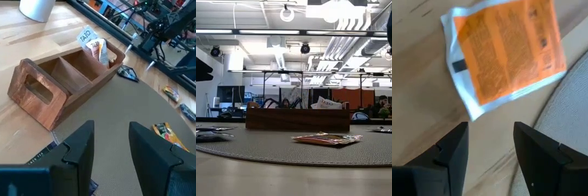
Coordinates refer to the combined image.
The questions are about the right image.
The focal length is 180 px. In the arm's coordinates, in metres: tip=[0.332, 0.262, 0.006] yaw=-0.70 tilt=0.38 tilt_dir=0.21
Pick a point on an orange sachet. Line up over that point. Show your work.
Orange sachet: pixel (506, 50)
Going straight down, the gripper lands at: (489, 125)
Gap right in the picture ≈ 0.010 m
Gap up in the picture ≈ 0.049 m
Picture right, in the arm's axes = (cos(yaw), sin(yaw)) = (cos(-0.70), sin(-0.70)) = (0.765, -0.644)
Picture up, in the arm's axes = (-sin(yaw), cos(yaw)) = (0.644, 0.765)
Move = gap right × picture right + gap up × picture up = 0.010 × (0.765, -0.644) + 0.049 × (0.644, 0.765) = (0.039, 0.031) m
Goal = tip + move = (0.332, 0.262) + (0.039, 0.031) = (0.371, 0.293) m
Length of the move = √(0.039² + 0.031²) = 0.050 m
Lined up before the move (within 0.02 m)? 0.050 ≥ 0.02, so no
